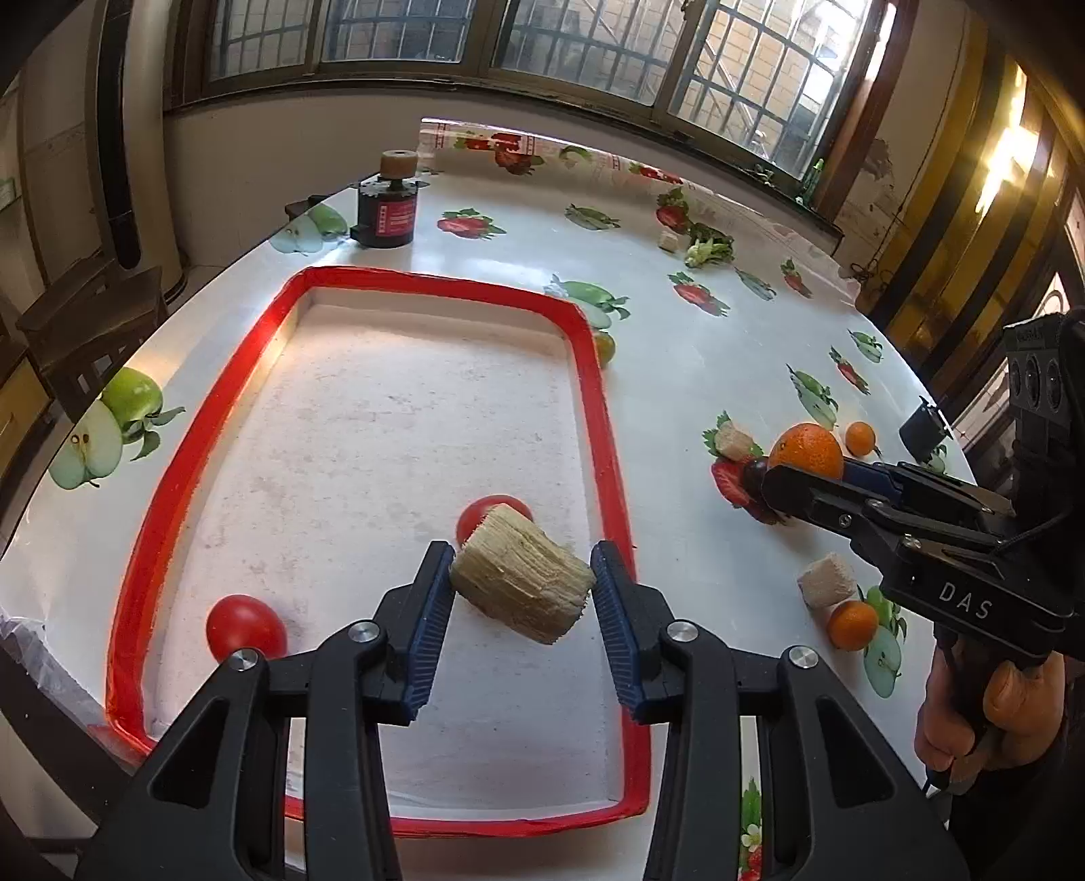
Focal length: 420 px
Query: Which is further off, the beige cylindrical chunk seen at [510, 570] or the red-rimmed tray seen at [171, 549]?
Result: the red-rimmed tray
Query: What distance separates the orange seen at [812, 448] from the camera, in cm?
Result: 13.8 cm
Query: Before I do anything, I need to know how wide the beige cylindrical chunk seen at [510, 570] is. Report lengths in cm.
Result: 3.6 cm
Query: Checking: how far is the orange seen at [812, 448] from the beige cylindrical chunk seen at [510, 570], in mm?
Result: 128 mm
